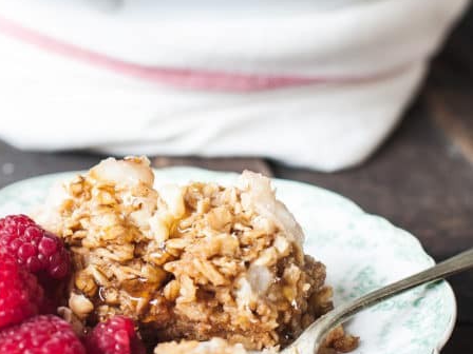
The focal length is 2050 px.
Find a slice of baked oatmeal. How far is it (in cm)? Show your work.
Position in the image: (186, 257)
Endpoints: (40, 214), (330, 298)
Size in the image = √((330 - 40)² + (298 - 214)²) = 302 px
Real size ≈ 8.7 cm
Depth = focal length × real size / size in the image = 2050 × 8.7 / 302 = 59.1 cm
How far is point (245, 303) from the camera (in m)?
0.58
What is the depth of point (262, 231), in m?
0.59
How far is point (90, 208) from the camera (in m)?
0.61
